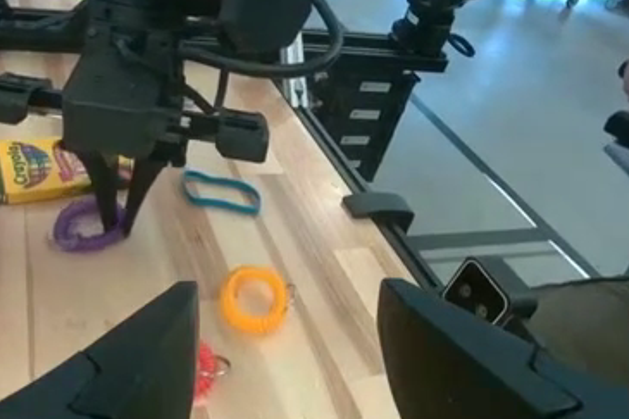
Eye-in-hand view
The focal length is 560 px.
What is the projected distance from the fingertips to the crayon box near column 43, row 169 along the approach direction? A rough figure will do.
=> 31 centimeters
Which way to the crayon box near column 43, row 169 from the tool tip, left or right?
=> Left
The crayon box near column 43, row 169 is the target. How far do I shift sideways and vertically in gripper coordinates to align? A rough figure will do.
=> Left: 16 centimeters, down: 6 centimeters
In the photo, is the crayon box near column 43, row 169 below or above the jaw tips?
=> Above
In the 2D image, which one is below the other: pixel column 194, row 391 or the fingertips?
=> Pixel column 194, row 391
